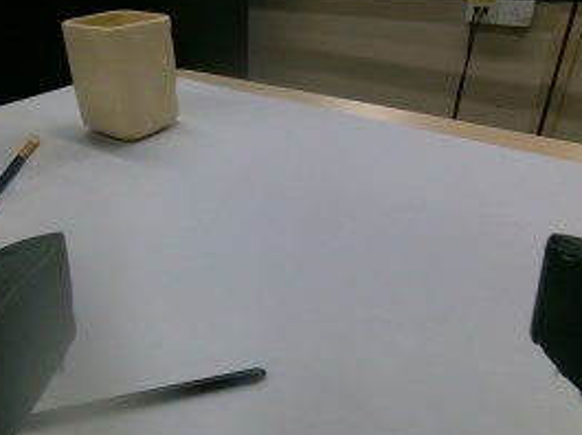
If the cup gets towed away from the middle of the image, which side goes last, right or left? right
Which way should I slide the crop box to centre the cup, right or left? left
